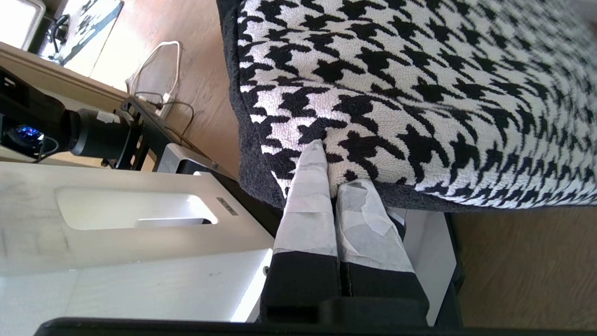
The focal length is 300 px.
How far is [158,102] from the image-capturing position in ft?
4.913

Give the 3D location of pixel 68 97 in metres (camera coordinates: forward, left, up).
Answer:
(1.294, 0.996, 0.307)

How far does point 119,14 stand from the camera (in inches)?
77.12

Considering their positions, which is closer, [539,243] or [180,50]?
[539,243]

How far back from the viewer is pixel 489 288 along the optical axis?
2.073 ft

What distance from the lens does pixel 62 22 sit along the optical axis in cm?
254.5

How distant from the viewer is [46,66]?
1.235 m

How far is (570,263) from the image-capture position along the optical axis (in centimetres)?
56.8

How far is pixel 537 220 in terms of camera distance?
60.9 cm

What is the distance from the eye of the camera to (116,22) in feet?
6.417

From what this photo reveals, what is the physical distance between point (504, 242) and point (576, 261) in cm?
11.5

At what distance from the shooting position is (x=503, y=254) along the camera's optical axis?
630 millimetres

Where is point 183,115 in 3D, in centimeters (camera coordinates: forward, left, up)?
(137.0, 52.3, 24.0)

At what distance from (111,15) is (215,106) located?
4.631 feet

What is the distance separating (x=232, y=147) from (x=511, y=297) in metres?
0.948

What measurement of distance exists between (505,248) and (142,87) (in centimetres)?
174.0

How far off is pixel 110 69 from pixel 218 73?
107.9 cm

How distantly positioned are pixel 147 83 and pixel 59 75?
398mm

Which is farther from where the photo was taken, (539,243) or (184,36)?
(184,36)

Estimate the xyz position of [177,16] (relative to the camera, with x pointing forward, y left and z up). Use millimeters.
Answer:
(1536, 619, 777)
